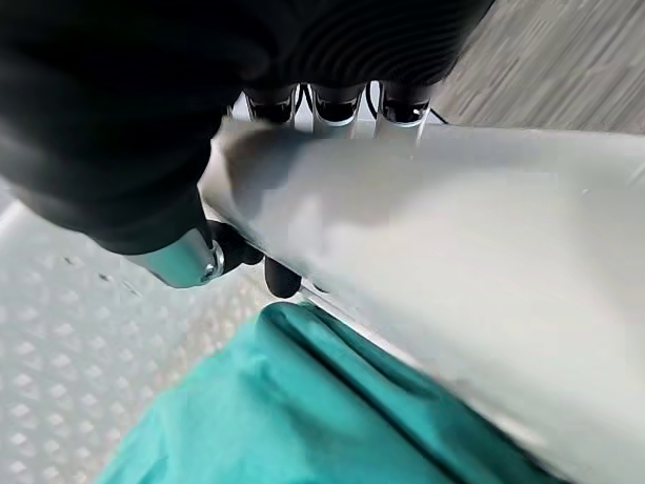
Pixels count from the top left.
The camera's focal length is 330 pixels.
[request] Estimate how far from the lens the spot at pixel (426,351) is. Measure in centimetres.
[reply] about 7.5 cm
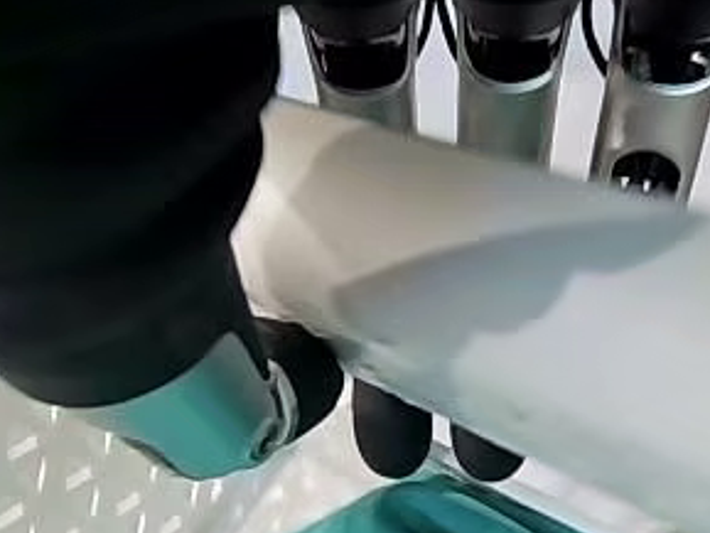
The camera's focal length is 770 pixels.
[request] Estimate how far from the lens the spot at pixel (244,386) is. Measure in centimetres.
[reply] about 8.9 cm
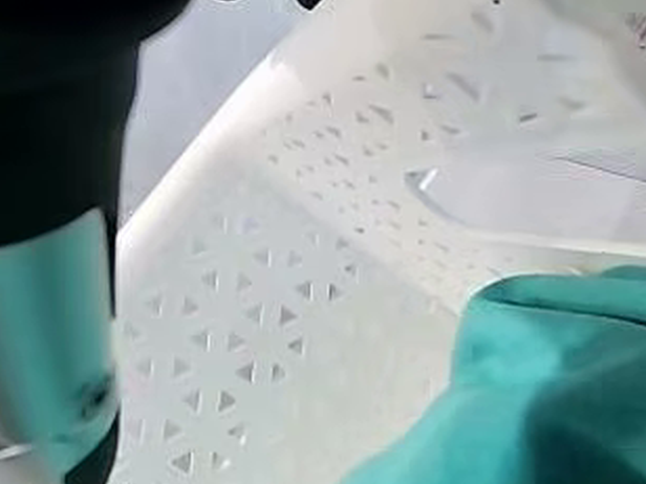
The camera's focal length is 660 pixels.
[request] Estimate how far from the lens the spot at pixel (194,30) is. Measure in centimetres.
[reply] about 46.5 cm
